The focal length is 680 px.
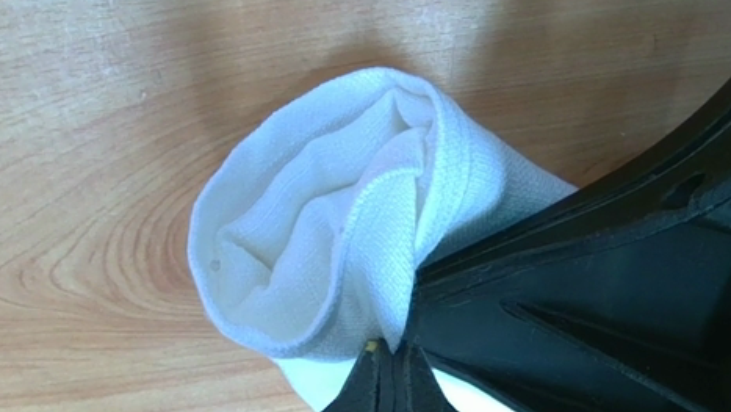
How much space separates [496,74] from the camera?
0.521ft

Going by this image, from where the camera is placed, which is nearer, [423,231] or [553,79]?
[423,231]

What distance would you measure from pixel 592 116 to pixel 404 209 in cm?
6.5

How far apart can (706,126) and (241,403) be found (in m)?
0.137

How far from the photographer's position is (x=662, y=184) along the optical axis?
0.400 feet

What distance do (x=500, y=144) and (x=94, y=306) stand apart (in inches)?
4.11

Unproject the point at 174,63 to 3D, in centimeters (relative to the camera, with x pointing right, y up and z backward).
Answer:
(-3.9, 2.9, -14.5)

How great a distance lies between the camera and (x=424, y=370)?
12.3 centimetres

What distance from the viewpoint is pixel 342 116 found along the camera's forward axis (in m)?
0.148

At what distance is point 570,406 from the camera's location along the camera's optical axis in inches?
5.64

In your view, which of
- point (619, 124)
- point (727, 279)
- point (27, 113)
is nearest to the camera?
point (727, 279)

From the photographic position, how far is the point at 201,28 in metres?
0.143

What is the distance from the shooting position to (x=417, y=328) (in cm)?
14.8

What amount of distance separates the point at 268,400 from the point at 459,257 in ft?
0.260

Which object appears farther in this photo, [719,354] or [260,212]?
[260,212]

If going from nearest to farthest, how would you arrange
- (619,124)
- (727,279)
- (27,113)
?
(727,279) → (27,113) → (619,124)

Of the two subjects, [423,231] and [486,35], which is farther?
[486,35]

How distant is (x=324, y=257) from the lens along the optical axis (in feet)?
0.451

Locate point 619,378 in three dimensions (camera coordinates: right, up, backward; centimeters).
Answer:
(5.3, -3.6, -13.7)

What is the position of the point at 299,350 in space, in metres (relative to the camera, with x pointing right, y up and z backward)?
(-0.013, -0.029, -0.135)

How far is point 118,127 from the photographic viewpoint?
149 mm

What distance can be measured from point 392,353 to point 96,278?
77 millimetres

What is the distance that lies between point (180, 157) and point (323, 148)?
0.033 metres
